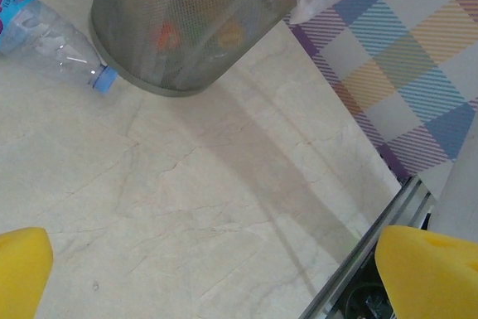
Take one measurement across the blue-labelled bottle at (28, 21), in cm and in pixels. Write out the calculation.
Actual span ≈ 6.5 cm
Edges: (9, 54), (41, 2)
Span in the image = √((41 - 9)² + (54 - 2)²) = 61 px
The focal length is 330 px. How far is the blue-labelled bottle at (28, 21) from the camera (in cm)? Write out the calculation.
Distance from the camera = focal length × actual span / span in the image = 330 × 6.5 / 61 = 35.2 cm
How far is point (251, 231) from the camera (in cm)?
42.1
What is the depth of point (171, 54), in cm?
38.9
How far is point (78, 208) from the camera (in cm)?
33.0
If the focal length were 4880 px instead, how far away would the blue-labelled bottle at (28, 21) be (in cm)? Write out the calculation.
Distance from the camera = focal length × actual span / span in the image = 4880 × 6.5 / 61 = 520.0 cm
